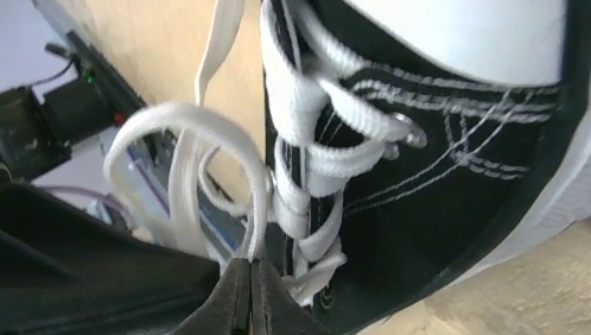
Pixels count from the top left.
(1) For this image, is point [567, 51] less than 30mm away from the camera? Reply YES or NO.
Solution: NO
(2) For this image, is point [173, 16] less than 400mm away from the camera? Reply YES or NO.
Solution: YES
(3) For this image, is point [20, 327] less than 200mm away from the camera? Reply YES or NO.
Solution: YES
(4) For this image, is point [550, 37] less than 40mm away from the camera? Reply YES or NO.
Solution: NO
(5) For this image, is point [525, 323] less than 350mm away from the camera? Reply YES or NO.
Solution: YES
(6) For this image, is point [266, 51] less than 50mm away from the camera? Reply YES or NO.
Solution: NO
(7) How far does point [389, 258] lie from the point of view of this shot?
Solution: 148mm
